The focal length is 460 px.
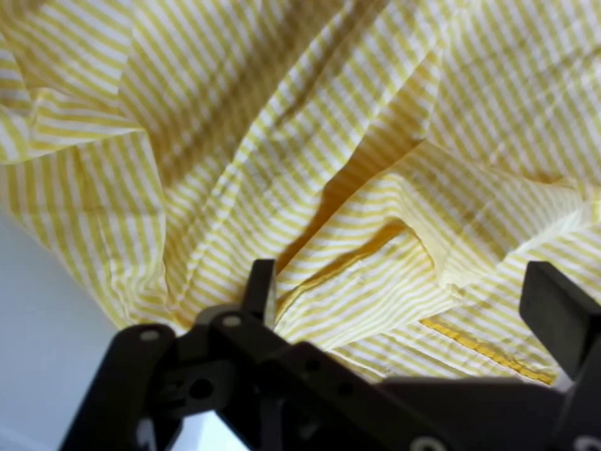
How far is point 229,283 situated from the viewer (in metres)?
0.296

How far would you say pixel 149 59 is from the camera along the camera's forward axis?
25.5 centimetres

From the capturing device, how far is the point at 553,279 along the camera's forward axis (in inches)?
5.45

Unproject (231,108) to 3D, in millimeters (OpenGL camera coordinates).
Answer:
(-38, 65, -258)

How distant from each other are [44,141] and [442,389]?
23.2 cm

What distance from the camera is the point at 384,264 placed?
27.0cm

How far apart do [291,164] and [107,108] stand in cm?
10.7

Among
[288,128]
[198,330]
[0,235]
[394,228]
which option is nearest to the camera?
[198,330]

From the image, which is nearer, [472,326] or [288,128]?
[288,128]

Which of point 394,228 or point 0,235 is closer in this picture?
point 394,228

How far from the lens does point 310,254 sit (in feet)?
0.892

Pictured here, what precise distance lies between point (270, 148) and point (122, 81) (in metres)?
0.092

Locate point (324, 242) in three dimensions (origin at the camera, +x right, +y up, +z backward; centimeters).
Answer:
(1.4, -1.0, -26.8)

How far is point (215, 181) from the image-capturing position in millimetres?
256

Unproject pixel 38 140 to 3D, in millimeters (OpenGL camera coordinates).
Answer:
(-135, 44, -240)

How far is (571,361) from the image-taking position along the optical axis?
130 mm

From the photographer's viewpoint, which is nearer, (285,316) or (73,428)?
(73,428)

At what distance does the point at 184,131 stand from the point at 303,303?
0.124 m

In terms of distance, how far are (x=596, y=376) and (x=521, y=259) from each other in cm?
23.9

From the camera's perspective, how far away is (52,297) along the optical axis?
319 mm

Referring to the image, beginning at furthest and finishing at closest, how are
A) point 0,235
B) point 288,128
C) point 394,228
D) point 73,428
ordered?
1. point 0,235
2. point 394,228
3. point 288,128
4. point 73,428

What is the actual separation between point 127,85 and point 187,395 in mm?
202

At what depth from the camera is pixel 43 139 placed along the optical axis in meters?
0.240
